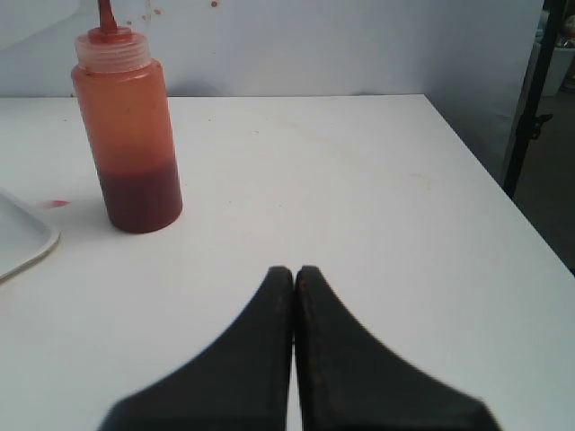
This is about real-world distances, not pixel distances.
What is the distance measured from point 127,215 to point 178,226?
47mm

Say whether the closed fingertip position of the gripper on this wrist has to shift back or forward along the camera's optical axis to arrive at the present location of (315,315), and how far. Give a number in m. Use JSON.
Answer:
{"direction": "back", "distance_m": 0.032}

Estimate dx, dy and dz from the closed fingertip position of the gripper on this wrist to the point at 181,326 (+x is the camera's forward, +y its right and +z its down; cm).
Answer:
(20.2, -7.8, 5.9)

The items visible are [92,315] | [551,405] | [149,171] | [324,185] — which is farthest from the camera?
[324,185]

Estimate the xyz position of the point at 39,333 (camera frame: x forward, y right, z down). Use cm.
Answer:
(31.6, -17.5, 9.6)

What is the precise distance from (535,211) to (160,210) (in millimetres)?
1732

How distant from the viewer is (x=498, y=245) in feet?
1.324

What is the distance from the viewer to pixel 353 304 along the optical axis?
34.1 cm

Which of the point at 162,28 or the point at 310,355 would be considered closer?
the point at 310,355

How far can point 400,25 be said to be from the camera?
2.158 ft

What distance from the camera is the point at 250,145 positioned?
569mm

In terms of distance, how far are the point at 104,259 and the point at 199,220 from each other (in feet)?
0.301

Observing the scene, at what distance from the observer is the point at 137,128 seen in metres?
0.367

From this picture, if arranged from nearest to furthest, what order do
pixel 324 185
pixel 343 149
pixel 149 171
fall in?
pixel 149 171 → pixel 324 185 → pixel 343 149

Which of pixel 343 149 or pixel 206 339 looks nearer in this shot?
pixel 206 339

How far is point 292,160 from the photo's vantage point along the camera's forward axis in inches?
21.08

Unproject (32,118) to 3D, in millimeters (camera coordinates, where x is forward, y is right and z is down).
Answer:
(626, -356, -112)

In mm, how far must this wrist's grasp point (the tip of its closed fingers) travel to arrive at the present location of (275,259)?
264

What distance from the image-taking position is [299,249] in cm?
39.5

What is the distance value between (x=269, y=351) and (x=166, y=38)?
26.28 inches

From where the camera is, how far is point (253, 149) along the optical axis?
55.7cm

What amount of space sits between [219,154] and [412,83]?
0.351m

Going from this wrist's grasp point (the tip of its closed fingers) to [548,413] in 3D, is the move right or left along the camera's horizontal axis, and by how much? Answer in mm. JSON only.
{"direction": "right", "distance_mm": 156}

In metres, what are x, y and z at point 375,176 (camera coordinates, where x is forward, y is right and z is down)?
(0.505, 0.101, -0.025)

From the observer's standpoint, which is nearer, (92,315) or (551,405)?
(551,405)

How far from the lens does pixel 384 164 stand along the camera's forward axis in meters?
0.527

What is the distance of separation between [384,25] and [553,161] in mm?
1819
